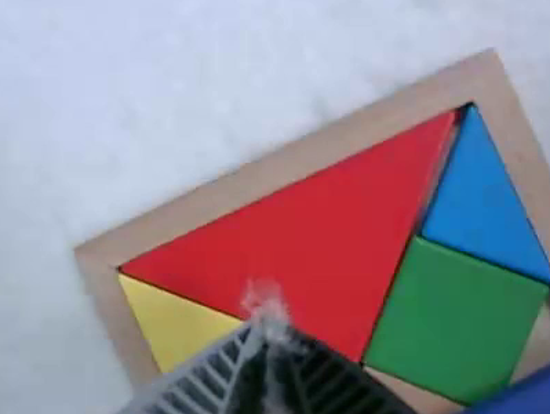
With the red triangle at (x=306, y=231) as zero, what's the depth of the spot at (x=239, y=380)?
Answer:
I'd say -4.8 cm.
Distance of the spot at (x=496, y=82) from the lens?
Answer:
I'd say 14.8 cm.
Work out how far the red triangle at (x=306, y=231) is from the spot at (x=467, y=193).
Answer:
approx 4.0 cm
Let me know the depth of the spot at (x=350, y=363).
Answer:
Depth: 11.0 cm.
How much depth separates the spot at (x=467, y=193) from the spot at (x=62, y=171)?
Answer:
The spot at (x=62, y=171) is farther by 3.0 cm.
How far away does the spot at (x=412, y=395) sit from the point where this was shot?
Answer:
Roughly 15.2 cm.
